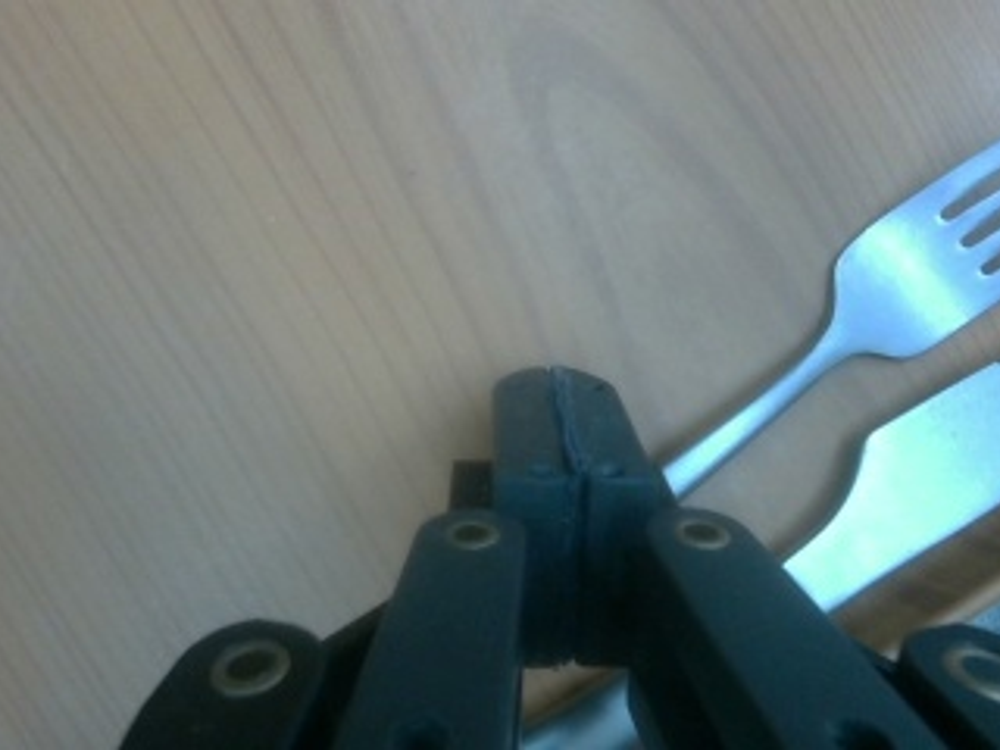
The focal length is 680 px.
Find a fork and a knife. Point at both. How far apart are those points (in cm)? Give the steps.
Fork: pixel (917, 279), depth ≈ 11.9 cm
Knife: pixel (957, 454), depth ≈ 11.3 cm
Gap in the image plane ≈ 3.0 cm
Depth gap = 11.9 − 11.3 = 0.6 cm
Distance = √(gap in the image plane² + depth gap²) = √(3.0² + 0.6²) = 3.1 cm
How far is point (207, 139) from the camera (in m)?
0.11
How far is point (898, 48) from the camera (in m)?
0.12
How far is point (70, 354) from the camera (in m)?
0.11
